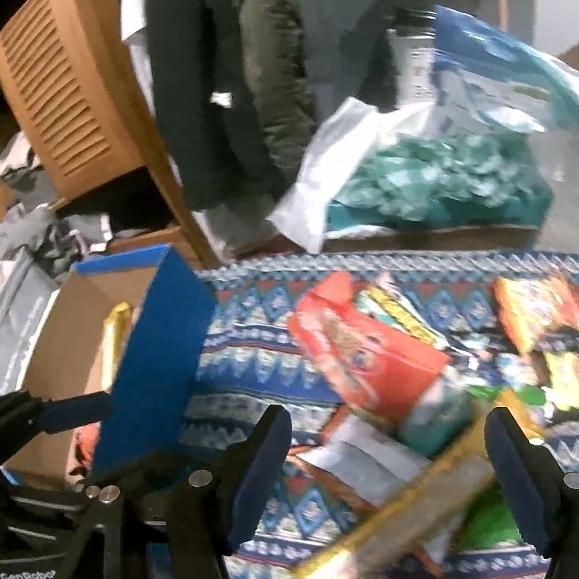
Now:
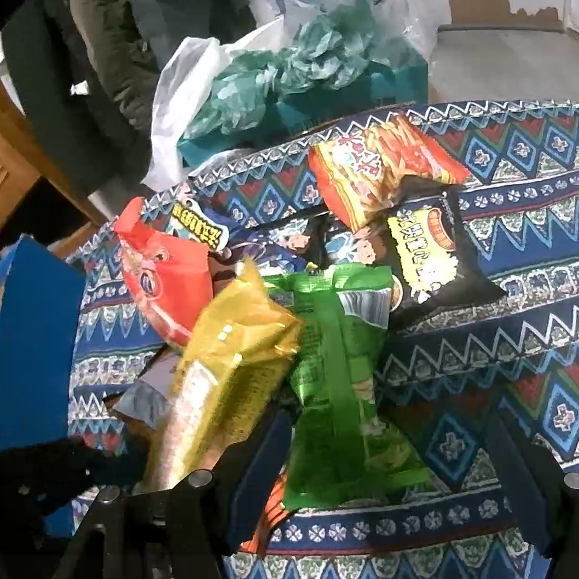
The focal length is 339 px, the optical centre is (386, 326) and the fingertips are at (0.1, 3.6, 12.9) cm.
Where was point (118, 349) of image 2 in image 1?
[277, 394]
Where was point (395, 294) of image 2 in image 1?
[545, 409]
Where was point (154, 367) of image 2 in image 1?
[343, 429]
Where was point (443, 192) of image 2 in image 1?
[577, 338]
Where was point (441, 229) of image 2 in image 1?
out of view
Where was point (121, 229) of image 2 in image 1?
[327, 297]
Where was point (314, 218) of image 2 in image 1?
[491, 337]
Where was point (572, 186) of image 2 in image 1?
out of view
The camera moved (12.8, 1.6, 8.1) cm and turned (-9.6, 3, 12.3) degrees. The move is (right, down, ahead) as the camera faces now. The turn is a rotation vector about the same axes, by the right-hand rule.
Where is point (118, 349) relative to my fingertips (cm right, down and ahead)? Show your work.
Match in image 1: (277, 394)
Lens distortion: too large to triangulate
Depth ≈ 23.1 cm
Right of the camera ≈ -23.9 cm
Down from the camera ≈ 2.0 cm
From the fingertips = (right, down, depth) - fingertips = (-23.9, 2.0, 23.1) - (0.1, 3.6, 12.9) = (-24.0, -1.6, 10.2) cm
Between the fingers? no
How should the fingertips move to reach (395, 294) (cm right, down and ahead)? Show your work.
Match in image 1: (545, 409)
Lens distortion: too large to triangulate
Depth ≈ 20.0 cm
Right of the camera = (x - centre x) × depth / focal length = (395 - 386) × 20.0 / 339 = 0.5 cm
Down from the camera = (y - centre y) × depth / focal length = (294 - 326) × 20.0 / 339 = -1.9 cm
From the fingertips = (right, down, depth) - fingertips = (0.5, -1.9, 20.0) - (0.1, 3.6, 12.9) = (0.4, -5.5, 7.1) cm
Between the fingers? no
